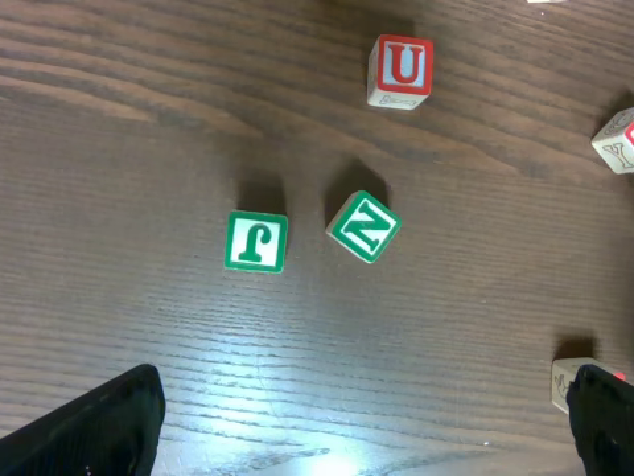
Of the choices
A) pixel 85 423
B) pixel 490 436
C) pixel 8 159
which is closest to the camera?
pixel 85 423

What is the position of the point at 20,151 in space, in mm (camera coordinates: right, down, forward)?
(-159, -47, 247)

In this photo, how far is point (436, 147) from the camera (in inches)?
10.20

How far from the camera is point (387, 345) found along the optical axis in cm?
26.2

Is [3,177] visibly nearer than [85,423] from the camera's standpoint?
No

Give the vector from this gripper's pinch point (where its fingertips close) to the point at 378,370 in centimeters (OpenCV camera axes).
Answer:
(2.9, 4.8, 16.8)

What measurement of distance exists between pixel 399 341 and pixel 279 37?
0.195 meters

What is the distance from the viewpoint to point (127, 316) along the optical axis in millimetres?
253

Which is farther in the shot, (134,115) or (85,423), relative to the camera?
(134,115)

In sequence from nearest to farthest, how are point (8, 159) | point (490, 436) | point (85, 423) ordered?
point (85, 423)
point (8, 159)
point (490, 436)

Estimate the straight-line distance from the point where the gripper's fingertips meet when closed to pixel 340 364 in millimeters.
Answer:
172

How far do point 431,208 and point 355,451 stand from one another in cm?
15.8

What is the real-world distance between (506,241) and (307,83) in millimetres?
157

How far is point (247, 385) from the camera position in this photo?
259 millimetres

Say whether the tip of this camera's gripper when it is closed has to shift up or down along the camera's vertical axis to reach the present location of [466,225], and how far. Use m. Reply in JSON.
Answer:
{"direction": "up", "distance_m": 0.042}

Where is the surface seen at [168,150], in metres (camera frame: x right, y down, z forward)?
(-0.083, -0.049, 0.251)

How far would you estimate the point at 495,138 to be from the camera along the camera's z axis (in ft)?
0.856

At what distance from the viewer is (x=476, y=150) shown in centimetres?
26.1

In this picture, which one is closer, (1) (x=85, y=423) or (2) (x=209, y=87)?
(1) (x=85, y=423)

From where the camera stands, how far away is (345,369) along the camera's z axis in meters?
0.261

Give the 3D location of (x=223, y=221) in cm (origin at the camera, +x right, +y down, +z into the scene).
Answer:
(-5.3, -0.9, 25.4)

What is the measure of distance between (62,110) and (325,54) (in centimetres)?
14.8

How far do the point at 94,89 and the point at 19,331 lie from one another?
0.454 feet

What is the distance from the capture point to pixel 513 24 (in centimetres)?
25.9

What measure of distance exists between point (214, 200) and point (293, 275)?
6.3cm

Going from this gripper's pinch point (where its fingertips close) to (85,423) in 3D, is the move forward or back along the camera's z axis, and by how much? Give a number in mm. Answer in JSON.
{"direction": "back", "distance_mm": 18}

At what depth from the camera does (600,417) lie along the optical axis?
0.076 metres
